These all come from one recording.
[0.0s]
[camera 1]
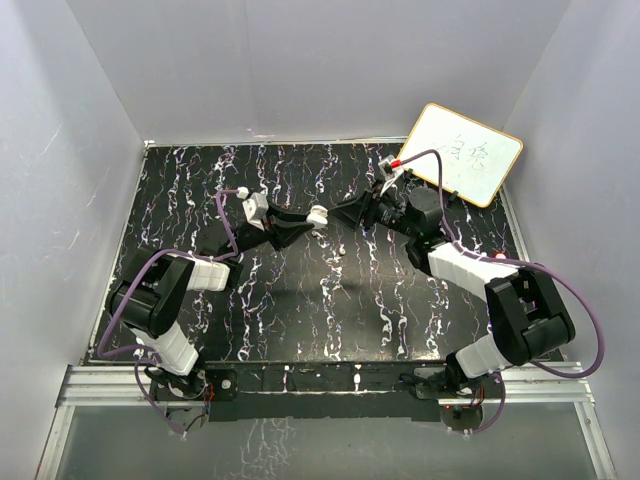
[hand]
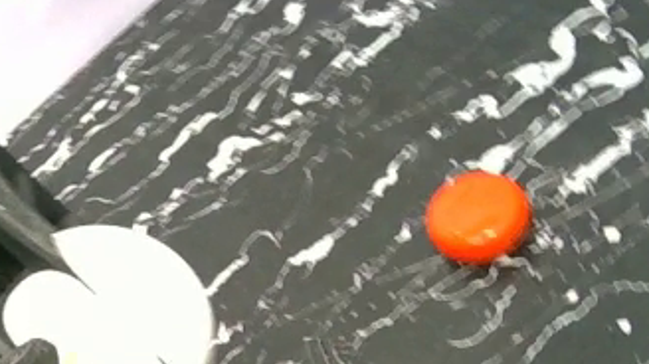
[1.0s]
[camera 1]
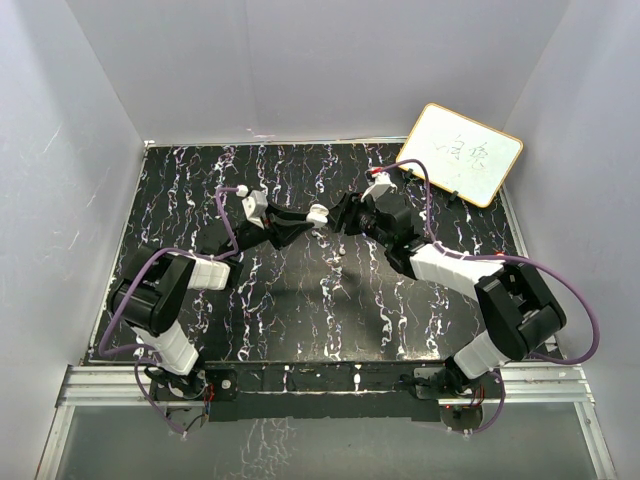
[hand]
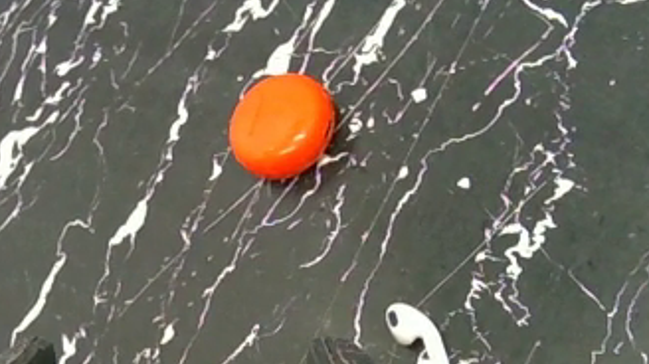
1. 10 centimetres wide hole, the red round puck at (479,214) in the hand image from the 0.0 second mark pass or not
Yes
